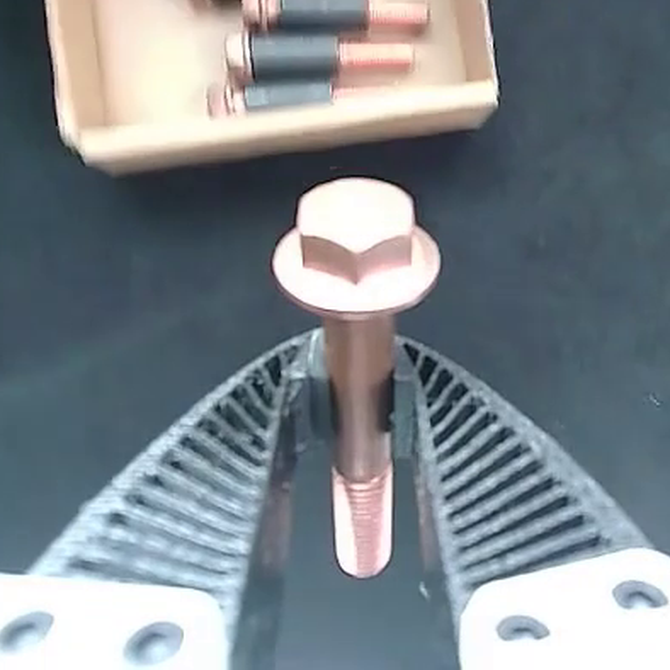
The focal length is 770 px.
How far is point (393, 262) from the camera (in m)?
0.106
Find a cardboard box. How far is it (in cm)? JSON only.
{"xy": [138, 56], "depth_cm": 29.7}
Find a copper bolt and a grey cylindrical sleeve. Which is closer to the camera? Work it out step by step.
Copper bolt: pixel (357, 262), depth ≈ 10.2 cm
Grey cylindrical sleeve: pixel (278, 56), depth ≈ 29.3 cm
Compare the depths: 10.2 < 29.3
Closer to the camera: copper bolt
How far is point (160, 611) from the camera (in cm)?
7.2
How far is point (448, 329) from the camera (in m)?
0.314
